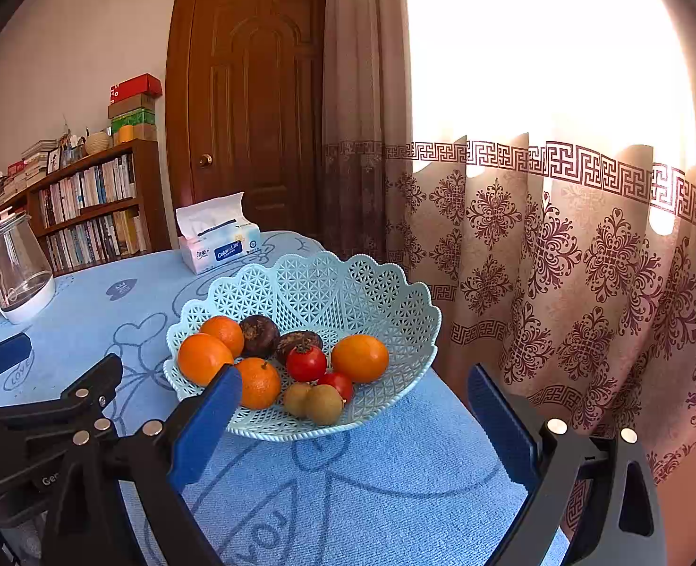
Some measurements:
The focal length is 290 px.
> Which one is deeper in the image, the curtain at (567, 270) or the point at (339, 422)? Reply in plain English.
That's the curtain at (567, 270).
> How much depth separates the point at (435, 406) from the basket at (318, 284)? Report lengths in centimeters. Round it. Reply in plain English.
The basket at (318, 284) is farther by 11 centimeters.
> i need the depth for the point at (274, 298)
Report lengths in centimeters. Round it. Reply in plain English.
That's 30 centimeters.
